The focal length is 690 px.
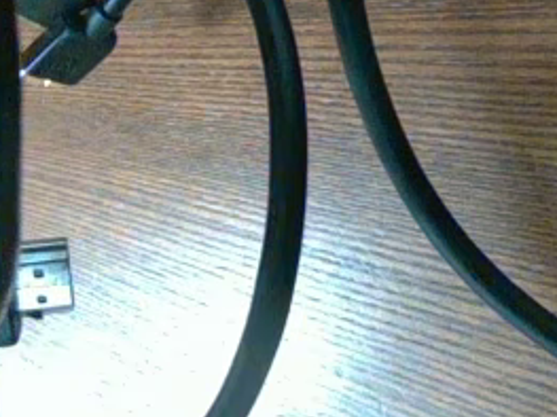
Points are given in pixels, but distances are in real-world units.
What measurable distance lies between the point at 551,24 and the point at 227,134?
0.092 m

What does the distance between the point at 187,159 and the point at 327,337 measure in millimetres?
66

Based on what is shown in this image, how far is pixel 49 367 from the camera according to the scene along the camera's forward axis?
0.857 ft

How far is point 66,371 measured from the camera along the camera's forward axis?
0.253m

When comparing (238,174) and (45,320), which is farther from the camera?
(45,320)

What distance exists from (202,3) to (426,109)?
79mm

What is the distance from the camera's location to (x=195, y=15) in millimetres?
191

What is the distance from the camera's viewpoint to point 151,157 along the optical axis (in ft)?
0.688

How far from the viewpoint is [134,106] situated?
0.214 meters

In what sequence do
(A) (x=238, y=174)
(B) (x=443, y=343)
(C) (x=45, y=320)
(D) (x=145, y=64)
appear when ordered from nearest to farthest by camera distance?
(B) (x=443, y=343)
(A) (x=238, y=174)
(D) (x=145, y=64)
(C) (x=45, y=320)

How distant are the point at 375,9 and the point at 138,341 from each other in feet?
0.421

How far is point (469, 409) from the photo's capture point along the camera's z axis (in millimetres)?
140

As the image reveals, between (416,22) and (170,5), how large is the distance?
85 mm

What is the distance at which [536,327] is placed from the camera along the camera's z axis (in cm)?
12.2

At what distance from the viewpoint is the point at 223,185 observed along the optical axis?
0.188 metres

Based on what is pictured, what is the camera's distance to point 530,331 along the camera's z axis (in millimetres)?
123

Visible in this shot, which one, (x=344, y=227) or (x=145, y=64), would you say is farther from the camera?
(x=145, y=64)

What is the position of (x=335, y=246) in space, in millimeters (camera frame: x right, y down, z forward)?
(14, 9, 161)

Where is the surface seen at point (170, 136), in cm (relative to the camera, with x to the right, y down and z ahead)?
(-3.1, -2.1, 20.2)

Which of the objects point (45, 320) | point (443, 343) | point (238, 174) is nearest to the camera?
point (443, 343)

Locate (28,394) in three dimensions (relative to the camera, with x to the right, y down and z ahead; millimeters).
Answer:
(-93, 69, 274)

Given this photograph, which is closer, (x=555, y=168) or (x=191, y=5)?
(x=555, y=168)

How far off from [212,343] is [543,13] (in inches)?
4.85
